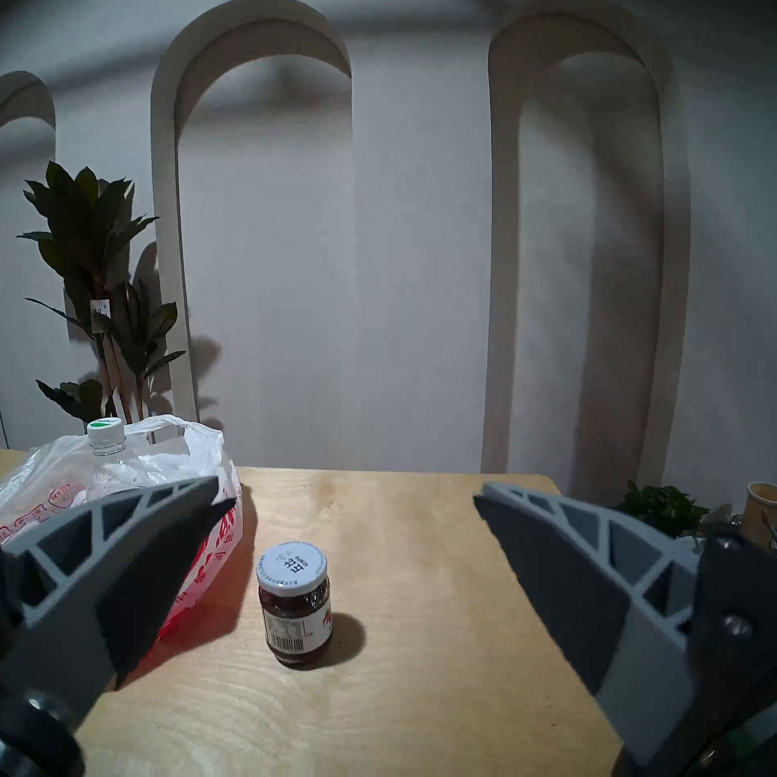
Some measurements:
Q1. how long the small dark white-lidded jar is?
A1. 9.9 centimeters

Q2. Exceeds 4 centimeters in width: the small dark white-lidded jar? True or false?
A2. true

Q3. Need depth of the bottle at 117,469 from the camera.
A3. 35.5 centimeters

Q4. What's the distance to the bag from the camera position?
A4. 49.3 centimeters

